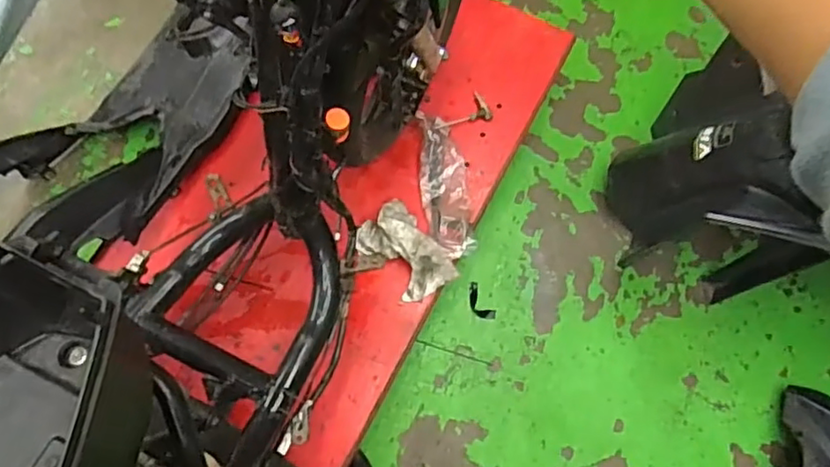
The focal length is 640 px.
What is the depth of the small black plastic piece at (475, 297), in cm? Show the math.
Edges: (470, 283), (494, 319)
Real size: about 8.9 cm
Size in pixels = sqrt((494 - 470)^2 + (319 - 283)^2) = 43 px
Depth = focal length * real size / size in pixels = 640 * 8.9 / 43 = 132.5 cm
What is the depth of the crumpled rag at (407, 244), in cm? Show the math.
Edges: (365, 220), (434, 293)
Real size: about 18.4 cm
Size in pixels = sqrt((434 - 365)^2 + (293 - 220)^2) = 100 px
Depth = focal length * real size / size in pixels = 640 * 18.4 / 100 = 117.8 cm
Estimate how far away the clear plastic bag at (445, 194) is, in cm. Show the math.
Edges: (437, 117), (452, 258)
Real size: about 27.6 cm
Size in pixels = sqrt((452 - 437)^2 + (258 - 117)^2) = 142 px
Depth = focal length * real size / size in pixels = 640 * 27.6 / 142 = 124.4 cm
